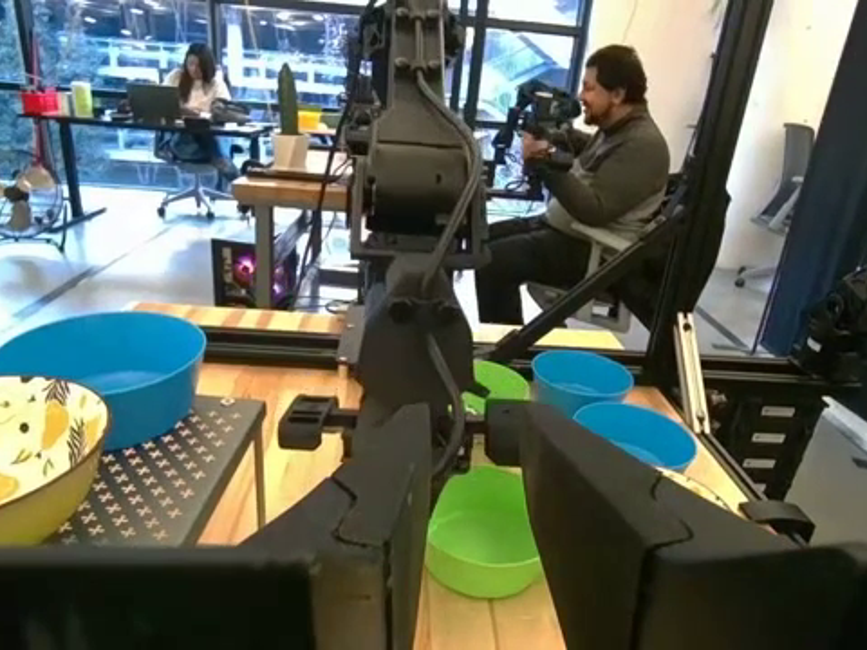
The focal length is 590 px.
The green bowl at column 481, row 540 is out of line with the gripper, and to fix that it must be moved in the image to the left.
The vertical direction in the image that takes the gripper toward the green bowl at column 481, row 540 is down.
